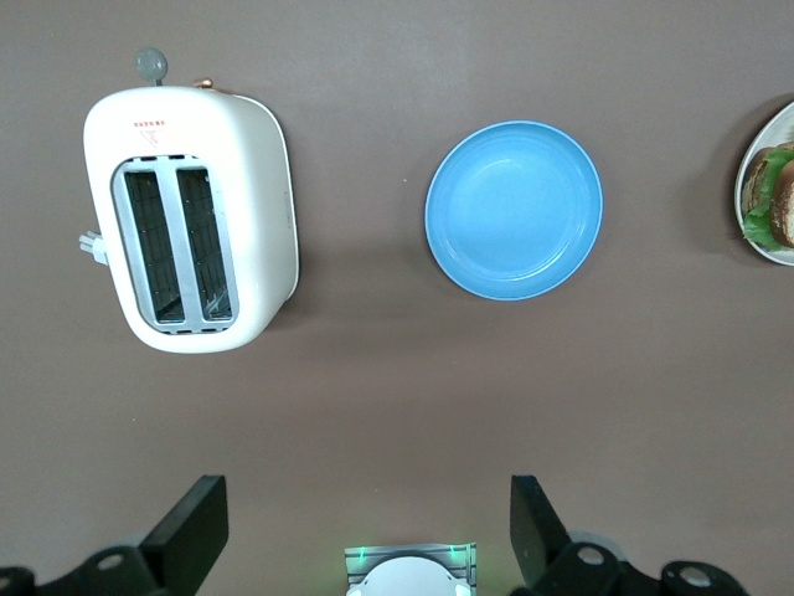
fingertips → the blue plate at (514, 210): 0.445 m
